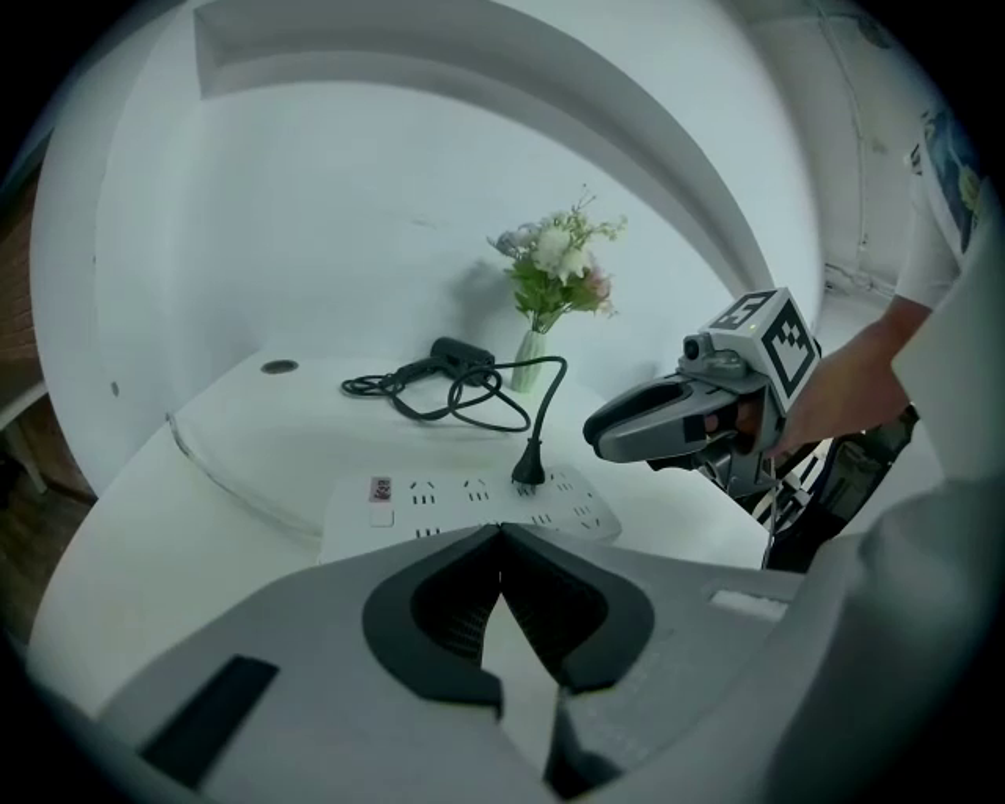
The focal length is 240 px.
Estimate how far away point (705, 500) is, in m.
0.297
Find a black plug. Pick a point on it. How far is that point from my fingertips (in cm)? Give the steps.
Where the fingertips would meet: at (520, 509), depth ≈ 11.0 cm
Black plug: at (528, 470), depth ≈ 19.2 cm
Forward = object depth - fingertip depth = 19.2 - 11.0 = 8.2 cm
Right of the fingertips ≈ 1.2 cm
Down from the fingertips ≈ 0.4 cm
Total distance = √(forward² + right² + down²) = √(8.2² + 1.2² + 0.4²) = 8.3 cm
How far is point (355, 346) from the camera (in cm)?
45.4
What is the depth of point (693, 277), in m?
0.735
